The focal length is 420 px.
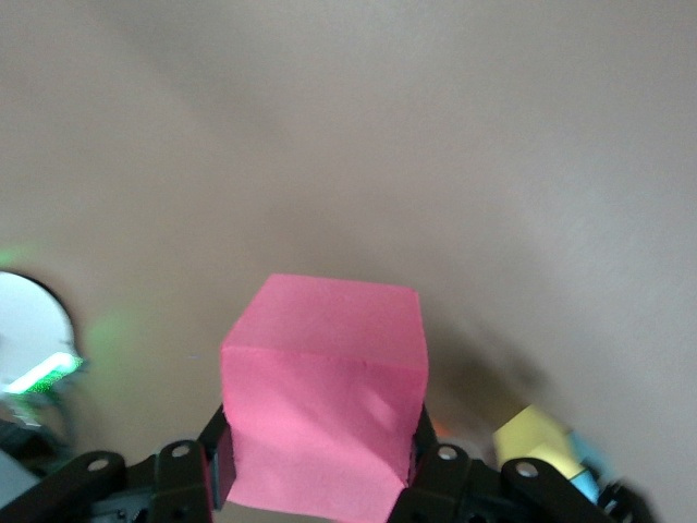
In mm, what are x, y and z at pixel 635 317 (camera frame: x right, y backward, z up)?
(309, -457, -56)

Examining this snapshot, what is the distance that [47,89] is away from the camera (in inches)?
17.86

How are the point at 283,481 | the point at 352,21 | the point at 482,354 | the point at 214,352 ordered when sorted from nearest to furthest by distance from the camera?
the point at 283,481 < the point at 352,21 < the point at 482,354 < the point at 214,352

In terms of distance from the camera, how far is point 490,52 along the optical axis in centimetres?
38.0

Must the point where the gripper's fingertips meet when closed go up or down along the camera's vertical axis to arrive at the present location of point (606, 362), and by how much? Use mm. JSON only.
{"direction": "down", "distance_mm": 48}

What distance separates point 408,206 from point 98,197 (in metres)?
0.364

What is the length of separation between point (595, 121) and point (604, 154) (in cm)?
3.3

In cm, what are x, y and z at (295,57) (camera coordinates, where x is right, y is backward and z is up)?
(-5.4, -40.5, 20.2)

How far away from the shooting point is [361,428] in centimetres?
11.9

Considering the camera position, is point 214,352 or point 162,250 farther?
point 214,352

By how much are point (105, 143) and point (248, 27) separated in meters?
0.210

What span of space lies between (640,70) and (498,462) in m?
0.480

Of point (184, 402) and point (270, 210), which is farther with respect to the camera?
point (184, 402)

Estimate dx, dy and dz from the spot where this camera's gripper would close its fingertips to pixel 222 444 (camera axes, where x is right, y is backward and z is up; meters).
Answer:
(-0.028, 0.038, 0.009)

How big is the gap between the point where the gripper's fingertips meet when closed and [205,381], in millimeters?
471

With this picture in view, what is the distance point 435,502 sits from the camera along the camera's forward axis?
0.286 feet

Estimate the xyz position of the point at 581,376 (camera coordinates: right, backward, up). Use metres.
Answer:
(0.270, -0.494, -0.130)

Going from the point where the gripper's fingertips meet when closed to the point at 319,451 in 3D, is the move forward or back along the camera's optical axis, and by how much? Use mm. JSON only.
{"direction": "back", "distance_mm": 41}

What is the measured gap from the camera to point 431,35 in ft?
1.251

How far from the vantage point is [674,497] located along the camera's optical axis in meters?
0.541

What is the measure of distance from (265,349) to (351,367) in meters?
0.024

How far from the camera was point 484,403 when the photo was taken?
0.529m

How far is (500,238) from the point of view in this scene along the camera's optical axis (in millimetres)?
445

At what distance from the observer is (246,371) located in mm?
117

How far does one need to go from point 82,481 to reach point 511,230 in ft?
1.380

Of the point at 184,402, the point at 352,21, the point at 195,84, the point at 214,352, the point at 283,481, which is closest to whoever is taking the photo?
the point at 283,481
